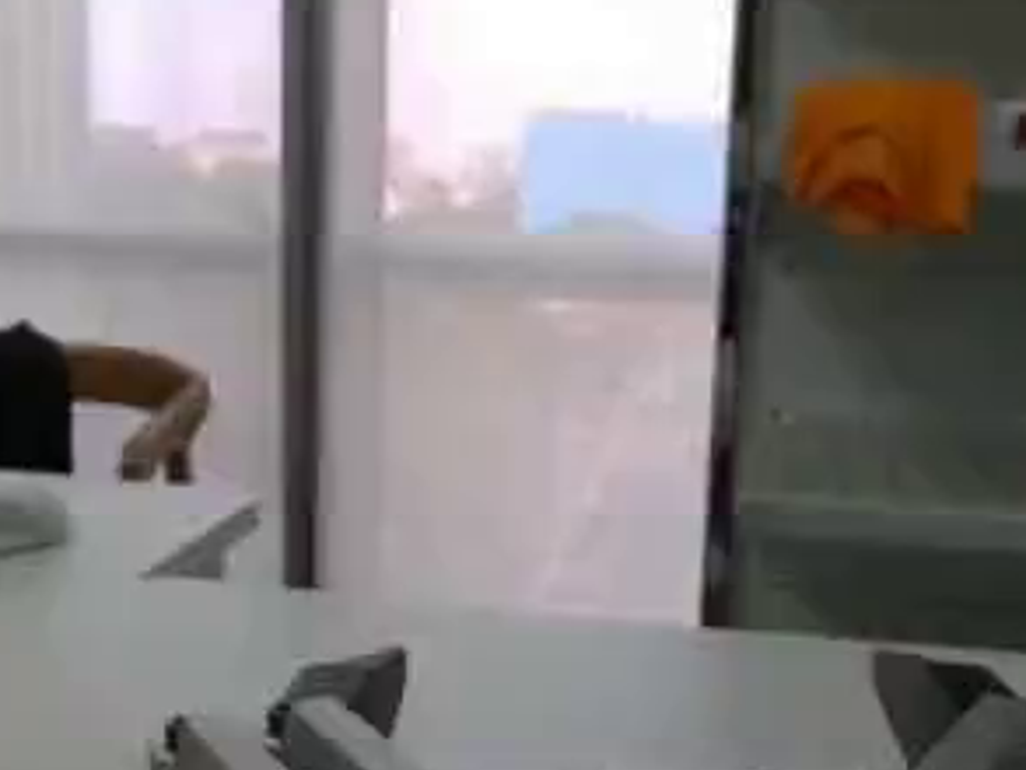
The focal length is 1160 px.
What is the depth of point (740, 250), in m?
1.069
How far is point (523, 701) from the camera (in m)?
0.568
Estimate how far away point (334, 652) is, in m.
0.615
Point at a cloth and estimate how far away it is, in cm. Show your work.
Pixel: (887, 138)
Edge pixels: (793, 157), (978, 157)
Apparent size = 978 − 793 = 185 px
Physical size ≈ 17.8 cm
Distance from the camera = focal length × physical size / apparent size = 1160 × 17.8 / 185 = 111.6 cm
